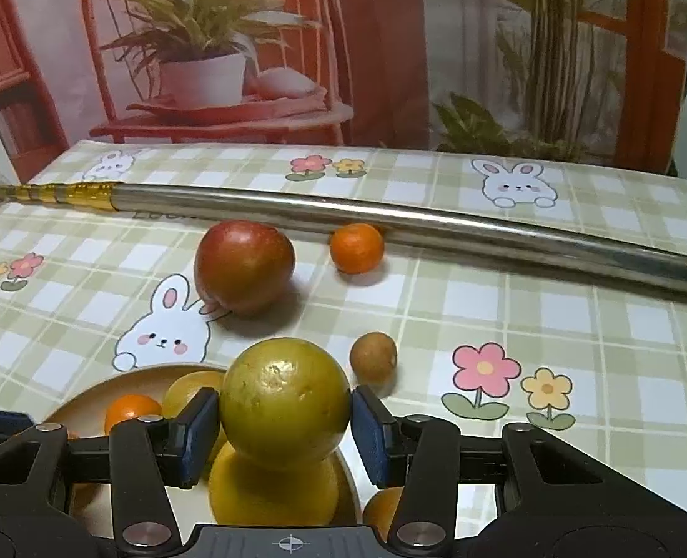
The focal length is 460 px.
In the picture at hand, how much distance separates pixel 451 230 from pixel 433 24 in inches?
14.67

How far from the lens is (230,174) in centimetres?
46.2

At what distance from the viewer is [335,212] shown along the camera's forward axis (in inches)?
13.68

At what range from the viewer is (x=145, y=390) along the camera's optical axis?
245 millimetres

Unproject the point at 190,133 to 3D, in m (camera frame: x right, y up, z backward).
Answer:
(-0.247, 0.242, -0.718)

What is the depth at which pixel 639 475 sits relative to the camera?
7.77 inches

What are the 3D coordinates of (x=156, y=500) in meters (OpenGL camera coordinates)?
(-0.028, -0.034, -0.062)

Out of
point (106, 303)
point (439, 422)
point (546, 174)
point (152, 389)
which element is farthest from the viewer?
point (546, 174)

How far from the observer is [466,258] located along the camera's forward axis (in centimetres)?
33.4

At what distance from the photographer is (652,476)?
0.20m

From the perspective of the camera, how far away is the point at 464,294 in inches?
12.15

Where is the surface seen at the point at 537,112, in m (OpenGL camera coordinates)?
(0.276, 0.231, -0.587)

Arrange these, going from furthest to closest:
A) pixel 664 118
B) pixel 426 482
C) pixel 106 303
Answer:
pixel 664 118
pixel 106 303
pixel 426 482

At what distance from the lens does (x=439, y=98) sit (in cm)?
61.3

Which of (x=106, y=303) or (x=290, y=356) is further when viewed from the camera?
(x=106, y=303)

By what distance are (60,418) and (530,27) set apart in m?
0.64

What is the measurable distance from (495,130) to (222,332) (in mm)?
506

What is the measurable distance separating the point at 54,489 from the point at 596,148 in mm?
708

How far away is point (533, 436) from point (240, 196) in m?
0.33

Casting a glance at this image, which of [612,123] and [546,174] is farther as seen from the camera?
[612,123]

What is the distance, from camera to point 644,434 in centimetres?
21.4

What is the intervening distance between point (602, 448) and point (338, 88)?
573 mm
